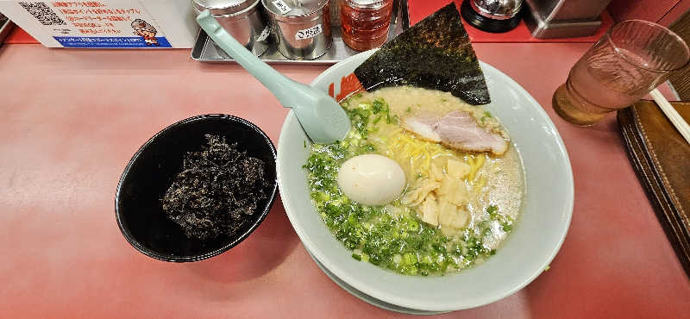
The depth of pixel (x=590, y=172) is 337 mm.
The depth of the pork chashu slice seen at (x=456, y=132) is 329 mm.
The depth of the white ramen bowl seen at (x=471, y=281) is 253 mm.
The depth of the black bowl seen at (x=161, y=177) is 307 mm.
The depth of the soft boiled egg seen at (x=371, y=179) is 288 mm.
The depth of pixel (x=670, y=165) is 308 mm.
